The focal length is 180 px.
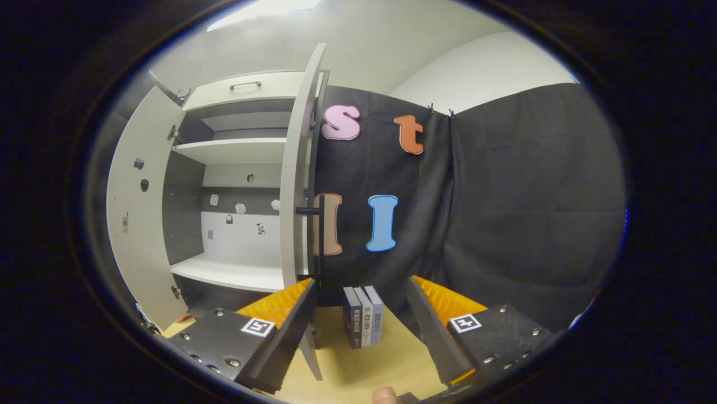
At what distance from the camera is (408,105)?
0.86m

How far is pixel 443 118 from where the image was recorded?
89.9 cm

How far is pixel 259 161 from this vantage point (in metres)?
0.57

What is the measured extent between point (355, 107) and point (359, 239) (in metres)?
0.72

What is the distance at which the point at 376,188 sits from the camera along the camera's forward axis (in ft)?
2.59

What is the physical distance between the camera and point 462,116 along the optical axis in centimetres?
77.5

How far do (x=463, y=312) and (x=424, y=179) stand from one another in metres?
0.83

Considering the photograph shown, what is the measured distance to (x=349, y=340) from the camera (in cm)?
47.9

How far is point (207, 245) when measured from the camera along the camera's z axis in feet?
1.74

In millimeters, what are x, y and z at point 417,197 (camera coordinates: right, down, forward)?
(279, -47, 832)

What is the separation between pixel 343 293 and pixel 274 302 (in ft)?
1.69

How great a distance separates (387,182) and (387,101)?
524 mm

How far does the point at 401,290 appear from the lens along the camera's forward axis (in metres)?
0.83

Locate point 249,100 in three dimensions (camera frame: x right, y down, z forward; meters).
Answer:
(-0.318, -0.347, 0.362)

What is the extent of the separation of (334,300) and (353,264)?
0.24 meters

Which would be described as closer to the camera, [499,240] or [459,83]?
[499,240]

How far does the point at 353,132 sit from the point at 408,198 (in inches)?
16.98

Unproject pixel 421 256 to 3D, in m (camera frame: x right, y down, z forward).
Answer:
(0.312, 0.289, 0.830)

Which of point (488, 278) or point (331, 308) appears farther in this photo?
point (331, 308)

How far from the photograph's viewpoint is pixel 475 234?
0.66 m

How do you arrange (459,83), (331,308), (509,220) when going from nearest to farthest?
(509,220)
(331,308)
(459,83)

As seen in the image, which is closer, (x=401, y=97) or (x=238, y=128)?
(x=238, y=128)

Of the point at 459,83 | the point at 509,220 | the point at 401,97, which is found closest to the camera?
the point at 509,220
